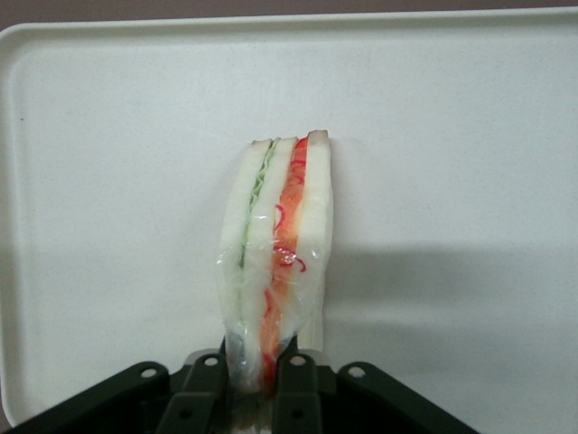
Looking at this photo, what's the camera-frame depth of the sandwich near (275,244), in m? That's 0.132 meters.
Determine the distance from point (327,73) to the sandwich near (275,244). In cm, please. They're about 12.2 centimeters apart.
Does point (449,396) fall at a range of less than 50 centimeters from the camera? yes
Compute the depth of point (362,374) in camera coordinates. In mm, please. Roughly 107 millimeters from the viewpoint.
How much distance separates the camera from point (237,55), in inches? It's roughly 8.2 inches from the lens.
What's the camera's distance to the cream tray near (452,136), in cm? About 20.2 centimeters.
